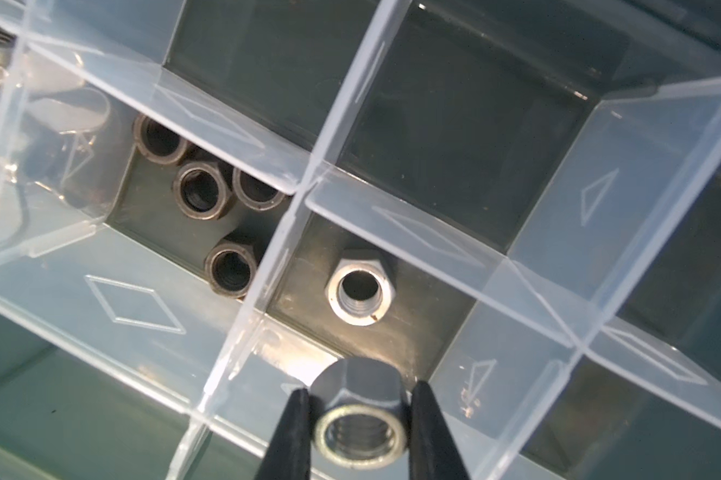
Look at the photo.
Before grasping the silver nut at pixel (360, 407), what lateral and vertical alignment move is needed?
Move 0.2 inches to the right and 0.6 inches up.
